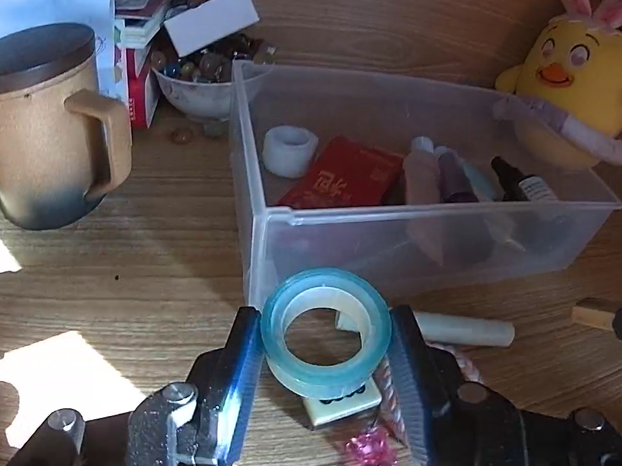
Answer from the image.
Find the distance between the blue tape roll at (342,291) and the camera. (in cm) 12.4 centimeters
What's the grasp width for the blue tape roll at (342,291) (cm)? 3.8 centimeters
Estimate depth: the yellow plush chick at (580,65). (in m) 0.322 meters
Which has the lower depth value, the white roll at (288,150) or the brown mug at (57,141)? the brown mug
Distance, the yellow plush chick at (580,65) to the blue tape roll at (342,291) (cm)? 36.5 centimeters
